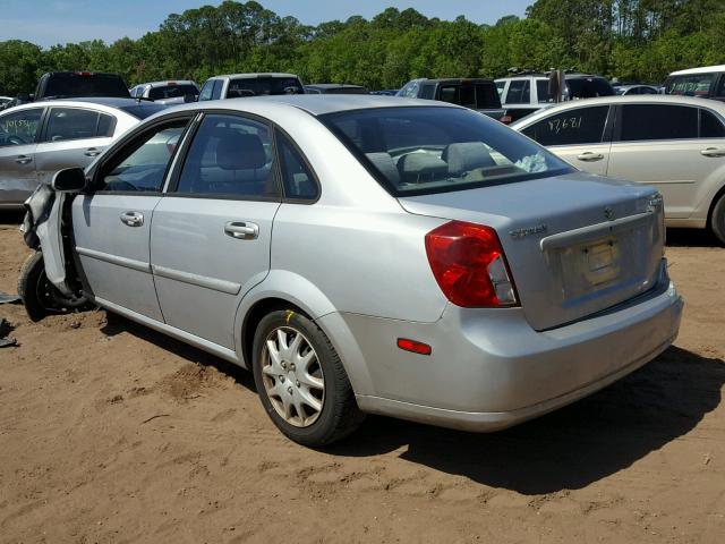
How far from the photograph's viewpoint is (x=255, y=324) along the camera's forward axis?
12.9 ft

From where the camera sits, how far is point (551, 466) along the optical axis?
3.52 meters

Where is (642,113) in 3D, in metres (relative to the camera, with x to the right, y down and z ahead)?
(2.80, -1.58, 8.02)

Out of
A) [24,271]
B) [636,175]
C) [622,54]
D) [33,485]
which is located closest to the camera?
[33,485]

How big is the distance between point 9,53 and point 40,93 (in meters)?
61.0

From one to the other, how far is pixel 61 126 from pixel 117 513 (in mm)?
7640

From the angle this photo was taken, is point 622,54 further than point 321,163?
Yes

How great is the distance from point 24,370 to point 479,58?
57.2 metres

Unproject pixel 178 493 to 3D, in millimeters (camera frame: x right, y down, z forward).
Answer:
(-791, 952, 3459)

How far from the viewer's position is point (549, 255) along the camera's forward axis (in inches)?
125

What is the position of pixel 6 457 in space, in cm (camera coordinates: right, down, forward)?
(-172, 90, 389)

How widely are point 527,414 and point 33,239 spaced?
13.2 ft

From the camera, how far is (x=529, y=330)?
3096mm

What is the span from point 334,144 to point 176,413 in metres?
1.72

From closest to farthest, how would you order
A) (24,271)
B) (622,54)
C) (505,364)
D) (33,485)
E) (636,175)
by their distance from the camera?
(505,364), (33,485), (24,271), (636,175), (622,54)

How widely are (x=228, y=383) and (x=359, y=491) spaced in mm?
1497

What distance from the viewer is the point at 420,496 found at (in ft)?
10.9

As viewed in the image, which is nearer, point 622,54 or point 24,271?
point 24,271

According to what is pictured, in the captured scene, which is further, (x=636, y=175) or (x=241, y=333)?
(x=636, y=175)

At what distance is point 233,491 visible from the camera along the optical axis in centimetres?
345

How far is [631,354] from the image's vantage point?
11.4ft

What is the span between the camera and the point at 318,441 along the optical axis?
365 cm

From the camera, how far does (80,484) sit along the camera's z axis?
358cm
